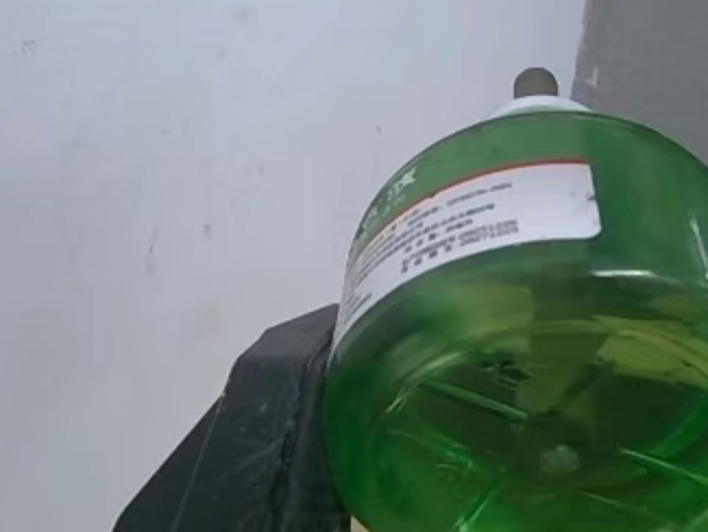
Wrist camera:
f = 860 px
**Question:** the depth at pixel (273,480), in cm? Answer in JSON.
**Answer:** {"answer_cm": 6.7}

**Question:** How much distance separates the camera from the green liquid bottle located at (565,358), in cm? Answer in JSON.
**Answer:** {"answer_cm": 7.0}

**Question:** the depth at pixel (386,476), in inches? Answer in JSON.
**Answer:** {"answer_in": 3.1}

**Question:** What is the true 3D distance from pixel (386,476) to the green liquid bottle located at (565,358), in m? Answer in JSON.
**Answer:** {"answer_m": 0.020}

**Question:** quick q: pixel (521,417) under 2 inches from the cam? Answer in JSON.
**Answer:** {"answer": false}

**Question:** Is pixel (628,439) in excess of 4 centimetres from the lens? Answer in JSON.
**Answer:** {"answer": true}

